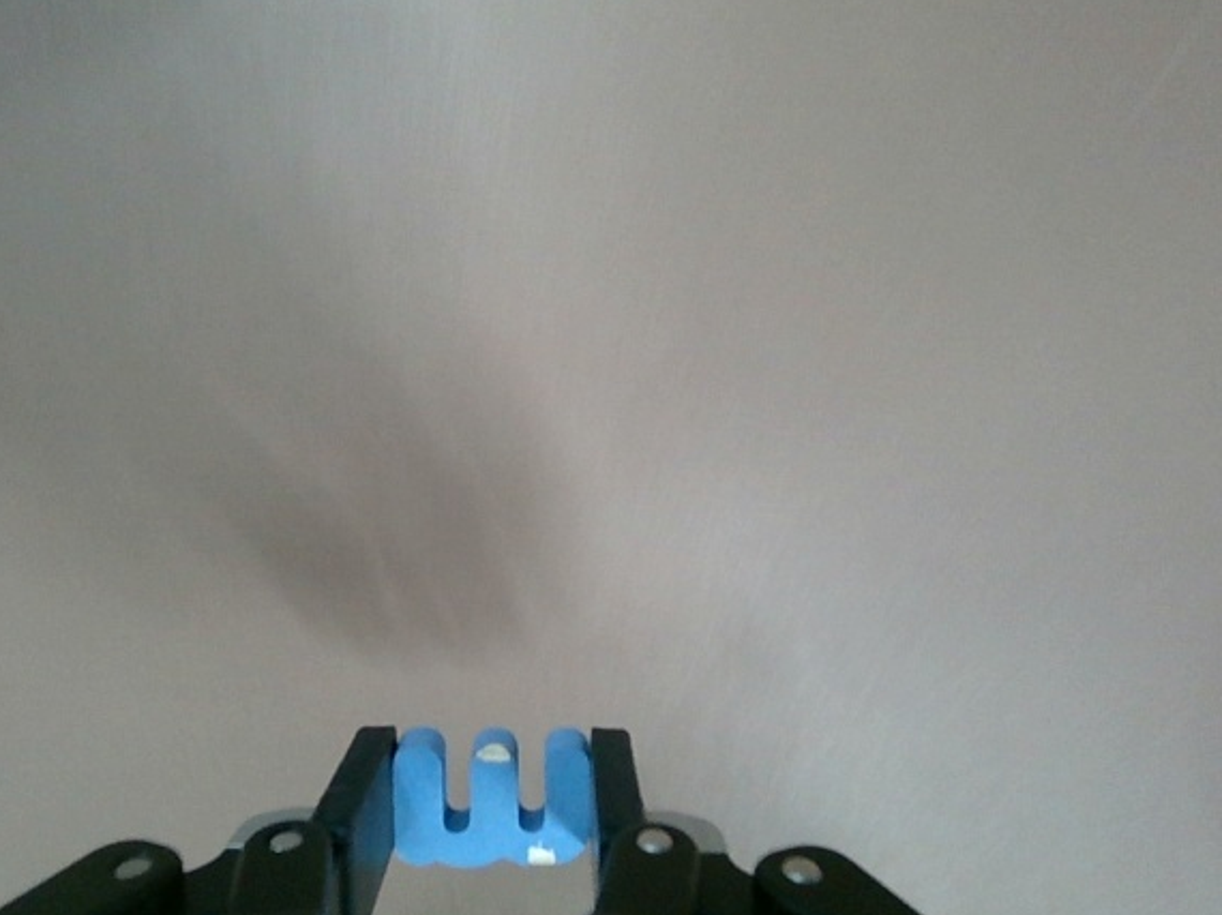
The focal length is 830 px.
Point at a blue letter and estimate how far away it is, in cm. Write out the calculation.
Location: (489, 802)
Edge pixels: (495, 729), (495, 862)
Span in the image = 862 − 729 = 133 px
True span ≈ 2.3 cm
Distance = focal length × true span ÷ span in the image = 830 × 2.3 ÷ 133 = 14.4 cm
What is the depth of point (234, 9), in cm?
18.6
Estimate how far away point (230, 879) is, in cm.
11.5
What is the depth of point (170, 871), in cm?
11.0
